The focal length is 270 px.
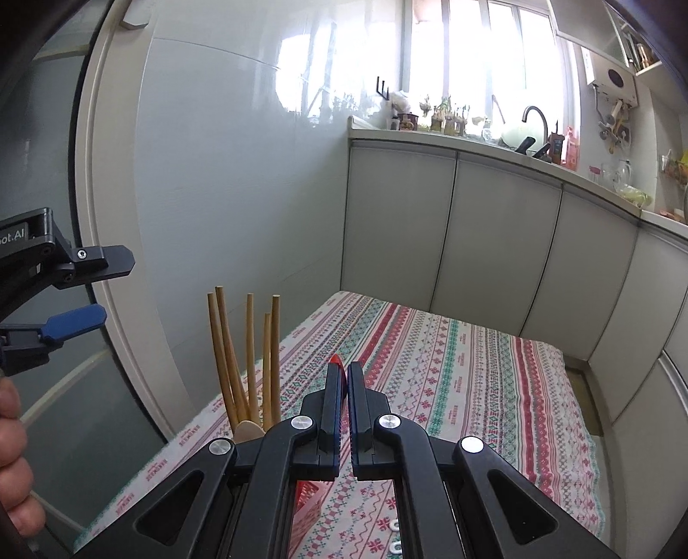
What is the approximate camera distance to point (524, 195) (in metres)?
0.707

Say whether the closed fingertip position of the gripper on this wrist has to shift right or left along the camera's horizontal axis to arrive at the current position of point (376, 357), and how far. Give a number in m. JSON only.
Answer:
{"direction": "right", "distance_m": 0.055}

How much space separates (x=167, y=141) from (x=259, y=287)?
17.43 inches

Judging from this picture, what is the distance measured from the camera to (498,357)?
1.561ft

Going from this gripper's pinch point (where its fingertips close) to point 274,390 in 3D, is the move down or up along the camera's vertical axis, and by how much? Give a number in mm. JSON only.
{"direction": "down", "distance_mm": 20}

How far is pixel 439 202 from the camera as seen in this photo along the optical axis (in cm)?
85.7

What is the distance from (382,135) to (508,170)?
0.466m

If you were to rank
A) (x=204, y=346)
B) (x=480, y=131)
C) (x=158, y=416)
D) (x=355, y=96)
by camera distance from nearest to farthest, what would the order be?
(x=158, y=416) → (x=204, y=346) → (x=355, y=96) → (x=480, y=131)

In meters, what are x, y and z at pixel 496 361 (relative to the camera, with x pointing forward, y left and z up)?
(0.463, -0.302, -0.120)

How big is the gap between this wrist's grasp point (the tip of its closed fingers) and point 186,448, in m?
0.287

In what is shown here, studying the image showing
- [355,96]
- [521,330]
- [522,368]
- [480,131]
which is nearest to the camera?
[522,368]

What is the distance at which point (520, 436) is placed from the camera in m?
0.305

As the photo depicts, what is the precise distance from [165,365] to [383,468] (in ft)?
1.205

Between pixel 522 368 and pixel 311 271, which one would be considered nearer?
pixel 522 368

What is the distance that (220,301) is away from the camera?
15.5cm

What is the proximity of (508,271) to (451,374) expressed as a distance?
2.065ft

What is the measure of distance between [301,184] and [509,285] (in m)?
0.812

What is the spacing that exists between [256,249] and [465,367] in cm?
54.3

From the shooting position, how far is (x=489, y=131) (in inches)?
42.98

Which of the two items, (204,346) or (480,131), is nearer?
(204,346)

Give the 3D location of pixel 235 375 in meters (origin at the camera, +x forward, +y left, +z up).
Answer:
(0.169, 0.077, -0.051)

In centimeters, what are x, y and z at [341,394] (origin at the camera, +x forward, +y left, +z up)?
(10.0, 0.2, -3.6)

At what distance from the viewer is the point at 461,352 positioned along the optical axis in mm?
489

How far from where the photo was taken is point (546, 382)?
400 millimetres

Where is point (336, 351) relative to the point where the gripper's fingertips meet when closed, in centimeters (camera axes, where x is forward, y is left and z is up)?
(34.5, 1.8, -5.3)

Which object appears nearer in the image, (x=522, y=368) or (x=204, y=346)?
(x=522, y=368)

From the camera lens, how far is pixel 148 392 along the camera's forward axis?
0.281 meters
